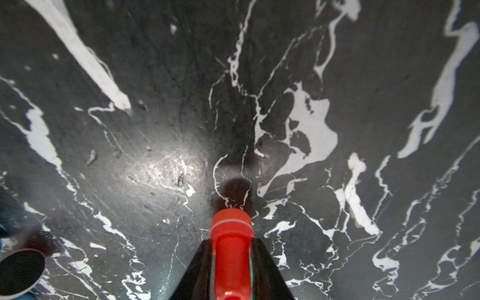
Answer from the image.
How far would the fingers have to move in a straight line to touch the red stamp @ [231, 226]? approx. 15 mm
